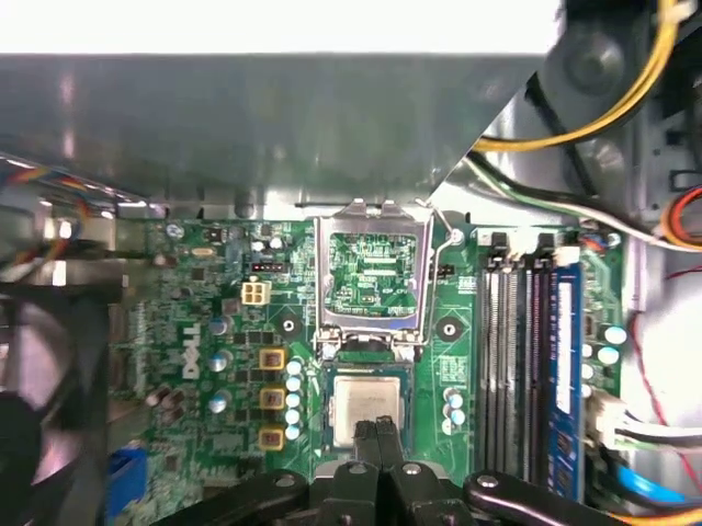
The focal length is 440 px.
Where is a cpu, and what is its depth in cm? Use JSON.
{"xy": [368, 400], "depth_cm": 19.8}
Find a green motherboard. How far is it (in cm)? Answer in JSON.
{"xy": [221, 329], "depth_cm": 19.8}
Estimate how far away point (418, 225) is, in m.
0.185
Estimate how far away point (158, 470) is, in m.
0.206
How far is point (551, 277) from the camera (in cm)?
19.1
